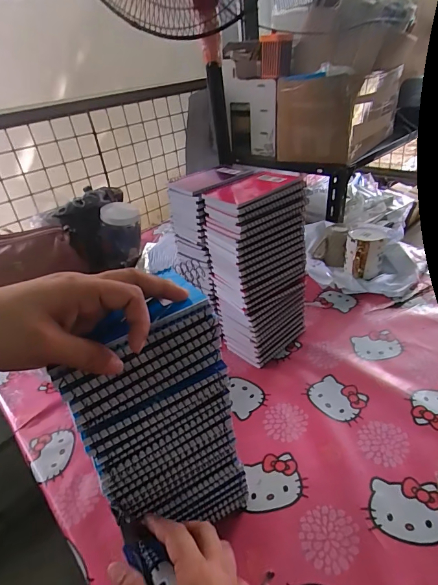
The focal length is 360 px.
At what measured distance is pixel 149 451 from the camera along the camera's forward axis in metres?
0.32

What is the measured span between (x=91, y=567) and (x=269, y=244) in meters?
0.45

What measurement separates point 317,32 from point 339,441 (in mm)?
1010

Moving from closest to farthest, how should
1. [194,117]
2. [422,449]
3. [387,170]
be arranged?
[422,449] → [194,117] → [387,170]

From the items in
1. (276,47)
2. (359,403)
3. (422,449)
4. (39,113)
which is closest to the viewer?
(422,449)

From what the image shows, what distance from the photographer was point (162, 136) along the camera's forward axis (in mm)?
1173

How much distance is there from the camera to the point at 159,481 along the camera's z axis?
0.35 meters

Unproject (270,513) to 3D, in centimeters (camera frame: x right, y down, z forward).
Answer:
(6.0, 25.8, 42.1)

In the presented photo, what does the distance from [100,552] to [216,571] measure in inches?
8.07

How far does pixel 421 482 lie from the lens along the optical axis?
433 mm

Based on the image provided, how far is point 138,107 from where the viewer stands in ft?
3.55

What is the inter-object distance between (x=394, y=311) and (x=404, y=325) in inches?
1.64

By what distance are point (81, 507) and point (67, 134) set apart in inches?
34.75

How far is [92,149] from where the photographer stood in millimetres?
1019

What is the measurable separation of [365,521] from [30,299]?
1.370ft

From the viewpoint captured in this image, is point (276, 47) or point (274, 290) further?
point (276, 47)

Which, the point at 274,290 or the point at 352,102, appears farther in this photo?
the point at 352,102

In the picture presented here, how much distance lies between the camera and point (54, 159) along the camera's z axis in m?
0.95

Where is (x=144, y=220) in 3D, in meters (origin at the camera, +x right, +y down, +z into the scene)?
(-0.242, -0.231, 1.169)

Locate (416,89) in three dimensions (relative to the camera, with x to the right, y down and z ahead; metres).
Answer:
(0.691, -0.709, 1.264)

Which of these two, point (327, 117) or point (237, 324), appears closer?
point (237, 324)

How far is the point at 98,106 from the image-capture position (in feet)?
3.25

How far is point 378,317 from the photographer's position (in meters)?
0.69
